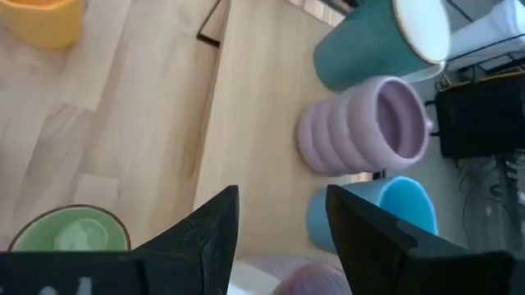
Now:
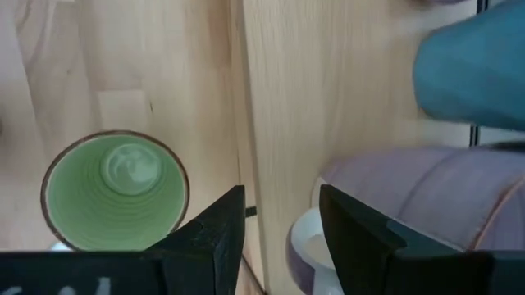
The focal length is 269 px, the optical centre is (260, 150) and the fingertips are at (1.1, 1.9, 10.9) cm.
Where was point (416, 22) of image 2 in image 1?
[310, 181]
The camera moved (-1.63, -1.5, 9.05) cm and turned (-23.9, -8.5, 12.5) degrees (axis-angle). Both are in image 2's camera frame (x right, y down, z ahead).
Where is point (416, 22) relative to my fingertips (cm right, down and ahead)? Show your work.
Same point in image 1: (310, 181)
Lens distortion: small
Without the rotation = (310, 181) rotated by (23.9, 8.5, -12.5) degrees = (350, 48)
Disparity in x = 350 − 416 = -66 px
Pixels from centre = 350 − 260 = 90 px
Depth = (focal length × move right − pixels from centre × move ahead) / disparity = (269 × (-1.63) − 90 × 9.05) / (-66) = (-438.47 − 814.5) / (-66) = -1252.97 / (-66) = 19.0 cm
Right of the camera ≈ 11.2 cm
Down from the camera ≈ -9.1 cm
Offset = (right, down, depth) − fingertips = (11.2, -9.1, 19.0) − (1.1, 1.9, 10.9) = (10.1, -11.0, 8.1) cm
Would the fingertips close on that exact spot? no
